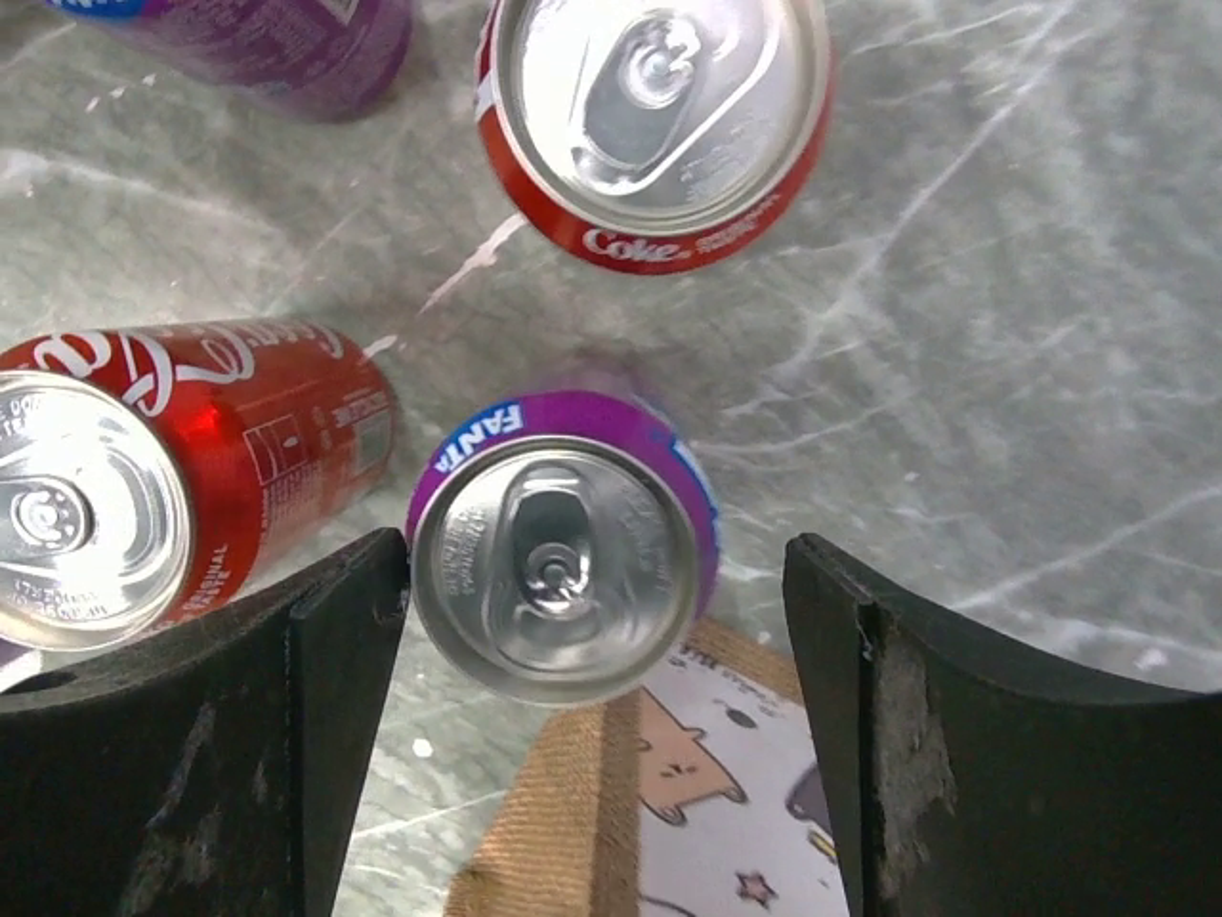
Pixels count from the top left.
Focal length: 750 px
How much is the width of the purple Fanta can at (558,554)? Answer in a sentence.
Edge to edge, the purple Fanta can at (558,554) spans 5.9 cm.
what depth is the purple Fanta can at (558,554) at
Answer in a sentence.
Seen from the camera, the purple Fanta can at (558,554) lies at a depth of 14.0 cm.
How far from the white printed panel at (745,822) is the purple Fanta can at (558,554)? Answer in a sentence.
The direct distance between the purple Fanta can at (558,554) and the white printed panel at (745,822) works out to 9.1 cm.
